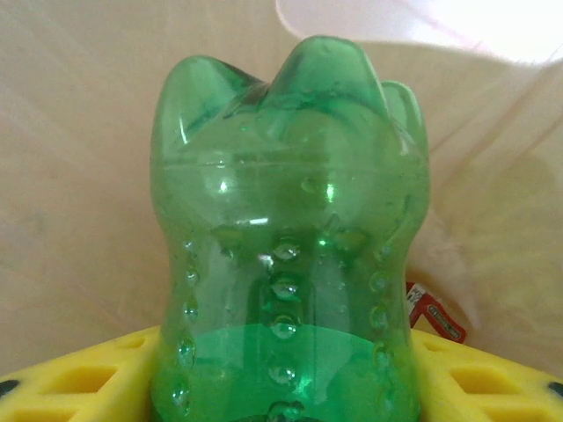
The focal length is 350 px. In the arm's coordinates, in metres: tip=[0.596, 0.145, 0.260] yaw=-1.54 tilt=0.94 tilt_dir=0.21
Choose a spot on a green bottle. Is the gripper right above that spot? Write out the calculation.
Green bottle: pixel (286, 246)
Where the gripper would land: (283, 347)
Offset right in the image ≈ 0.009 m
Offset up in the image ≈ 0.014 m
Image right, in the arm's axes = (cos(yaw), sin(yaw)) = (cos(-1.54), sin(-1.54)) = (0.031, -1.000)
Image up, in the arm's axes = (-sin(yaw), cos(yaw)) = (1.000, 0.031)
Move = offset right × image right + offset up × image up = 0.009 × (0.031, -1.000) + 0.014 × (1.000, 0.031) = (0.014, -0.009) m
New position = tip + move = (0.596, 0.145) + (0.014, -0.009) = (0.610, 0.136) m
Distance to move = √(0.014² + (-0.009)²) = 0.017 m
Lined up (within 0.02 m)? 0.017 < 0.02, so yes
